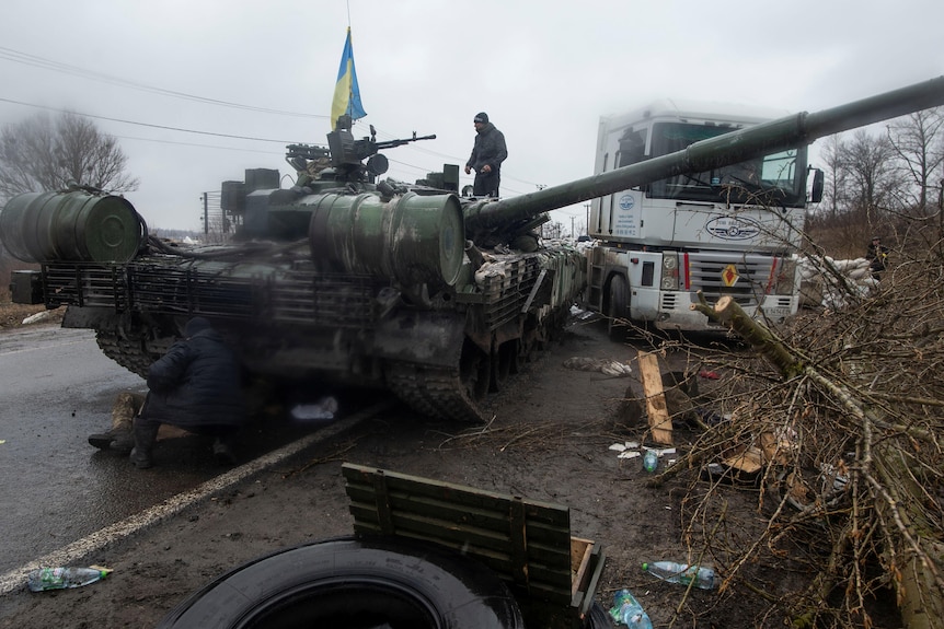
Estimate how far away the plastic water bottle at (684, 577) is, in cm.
293.8
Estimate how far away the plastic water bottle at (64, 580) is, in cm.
294.5
